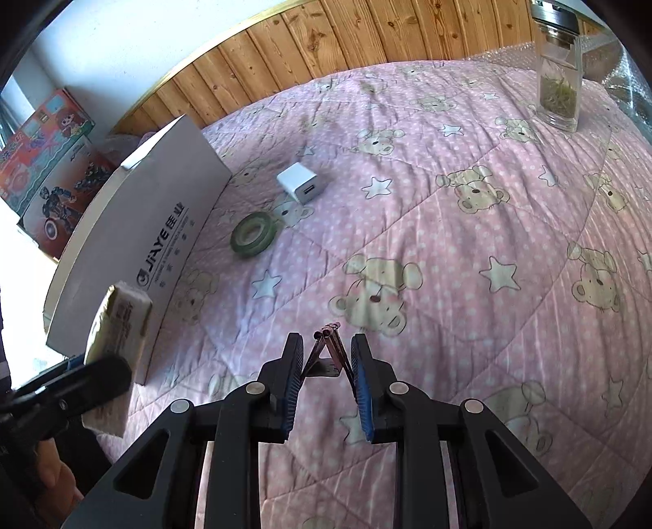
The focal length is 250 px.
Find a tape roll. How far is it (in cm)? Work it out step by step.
Location: (254, 232)
Endpoints: (235, 252), (271, 217)
Size in pixels = sqrt((271 - 235)^2 + (252 - 217)^2) = 50 px
Real size: about 4.7 cm
Distance = focal length * real size / size in pixels = 250 * 4.7 / 50 = 23.5 cm
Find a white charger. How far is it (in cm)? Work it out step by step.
Location: (300, 182)
Endpoints: (287, 193), (313, 172)
Size in pixels = sqrt((313 - 287)^2 + (193 - 172)^2) = 33 px
Real size: about 3.1 cm
Distance = focal length * real size / size in pixels = 250 * 3.1 / 33 = 23.5 cm
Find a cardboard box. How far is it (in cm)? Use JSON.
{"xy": [137, 234], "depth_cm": 19.4}
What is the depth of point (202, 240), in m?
0.269
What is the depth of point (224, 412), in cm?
6.5
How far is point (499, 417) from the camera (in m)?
0.096
